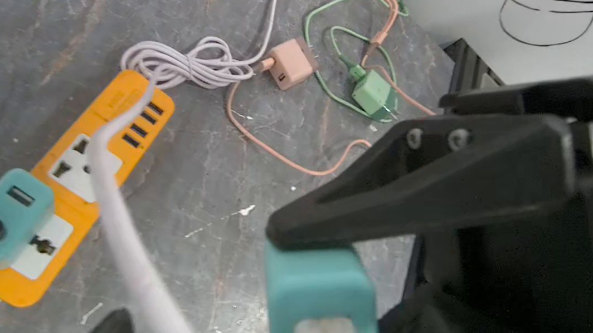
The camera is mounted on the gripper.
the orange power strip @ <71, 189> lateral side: left
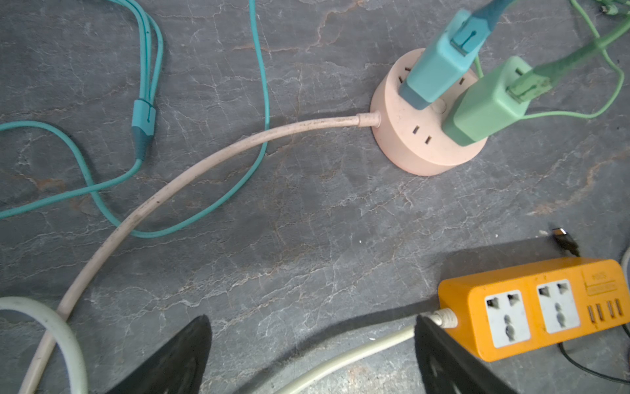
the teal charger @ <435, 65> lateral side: right
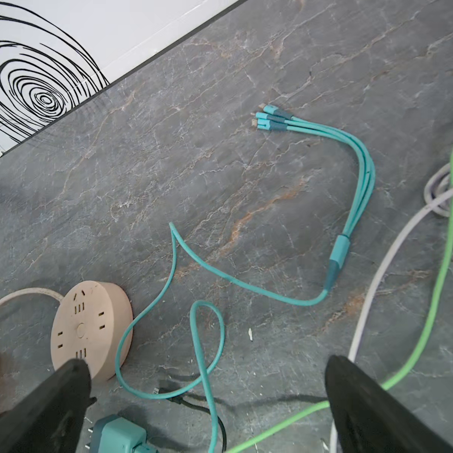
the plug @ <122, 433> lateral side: left
